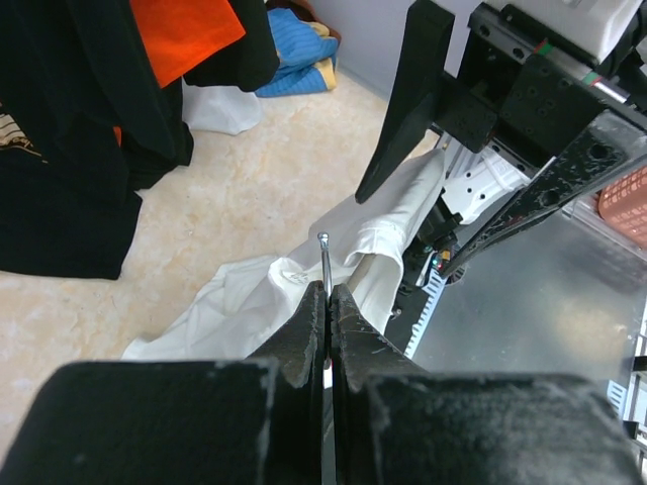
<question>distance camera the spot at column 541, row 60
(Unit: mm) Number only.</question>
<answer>170</answer>
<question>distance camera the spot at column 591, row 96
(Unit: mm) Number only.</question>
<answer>164</answer>
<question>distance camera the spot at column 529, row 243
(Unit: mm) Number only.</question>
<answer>757</answer>
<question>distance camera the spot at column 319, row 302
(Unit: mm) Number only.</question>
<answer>123</answer>
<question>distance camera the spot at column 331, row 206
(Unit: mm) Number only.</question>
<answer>691</answer>
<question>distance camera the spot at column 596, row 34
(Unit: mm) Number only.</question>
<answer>158</answer>
